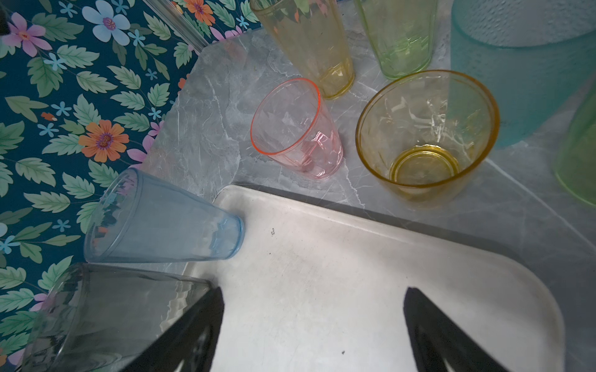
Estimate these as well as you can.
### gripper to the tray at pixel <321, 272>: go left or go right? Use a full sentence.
The tray at pixel <321, 272> is positioned to the gripper's right.

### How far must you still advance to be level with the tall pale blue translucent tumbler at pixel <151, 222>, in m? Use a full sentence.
In the pointing direction, the distance still to close between the jaws and the tall pale blue translucent tumbler at pixel <151, 222> is 0.094 m.

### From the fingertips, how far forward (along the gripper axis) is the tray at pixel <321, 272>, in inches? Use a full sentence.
Only counting the approach direction, the tray at pixel <321, 272> is forward of the fingertip plane by 3.8 in.

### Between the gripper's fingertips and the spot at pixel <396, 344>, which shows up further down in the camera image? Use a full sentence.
The spot at pixel <396, 344> is further down in the camera image.

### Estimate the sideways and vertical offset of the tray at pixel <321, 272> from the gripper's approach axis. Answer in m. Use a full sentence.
To center the tray at pixel <321, 272> on the tool axis, the gripper moves 0.014 m to the right and 0.096 m down.

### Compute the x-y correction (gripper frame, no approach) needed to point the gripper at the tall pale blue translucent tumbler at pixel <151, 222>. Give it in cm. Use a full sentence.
The alignment correction needed for the tall pale blue translucent tumbler at pixel <151, 222> in the gripper's own frame is 14.3 cm to the left and 3.2 cm down.

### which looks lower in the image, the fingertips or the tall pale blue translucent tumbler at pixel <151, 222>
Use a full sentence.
In the image, the fingertips appear lower than the tall pale blue translucent tumbler at pixel <151, 222>.

